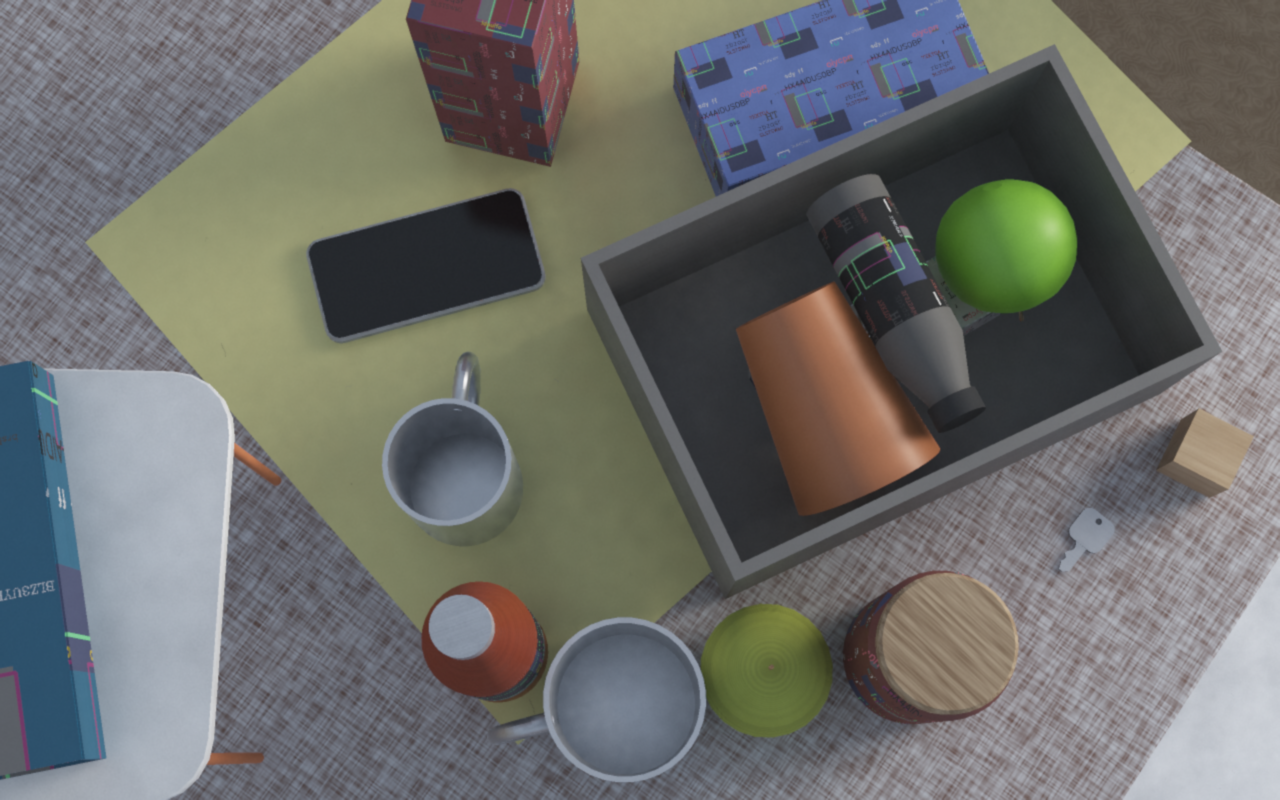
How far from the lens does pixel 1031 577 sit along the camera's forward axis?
108.0 cm

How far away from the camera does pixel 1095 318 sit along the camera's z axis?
1.11 metres

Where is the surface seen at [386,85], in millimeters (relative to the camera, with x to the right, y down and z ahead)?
(-163, -202, 1140)

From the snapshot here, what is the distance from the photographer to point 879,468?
98.1 centimetres

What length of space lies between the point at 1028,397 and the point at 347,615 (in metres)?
0.44

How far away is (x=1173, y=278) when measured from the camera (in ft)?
3.25

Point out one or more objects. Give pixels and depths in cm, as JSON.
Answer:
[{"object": "bottle", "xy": [897, 297], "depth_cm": 98.7}, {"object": "mug", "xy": [618, 701], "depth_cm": 106.1}]

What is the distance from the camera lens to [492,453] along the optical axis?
42.90 inches

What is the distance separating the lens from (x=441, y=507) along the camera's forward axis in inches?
42.65

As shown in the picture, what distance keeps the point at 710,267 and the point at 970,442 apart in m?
0.20

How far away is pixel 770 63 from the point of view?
1.08 meters

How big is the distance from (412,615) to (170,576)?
0.789 ft

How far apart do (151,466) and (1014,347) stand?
532 mm

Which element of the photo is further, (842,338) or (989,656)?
(842,338)

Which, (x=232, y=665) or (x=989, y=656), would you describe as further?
(x=232, y=665)

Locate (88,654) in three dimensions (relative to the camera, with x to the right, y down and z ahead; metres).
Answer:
(-0.262, 0.121, 0.843)

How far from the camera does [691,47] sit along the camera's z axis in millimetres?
1079

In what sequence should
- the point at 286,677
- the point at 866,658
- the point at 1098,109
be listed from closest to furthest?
the point at 866,658 → the point at 286,677 → the point at 1098,109
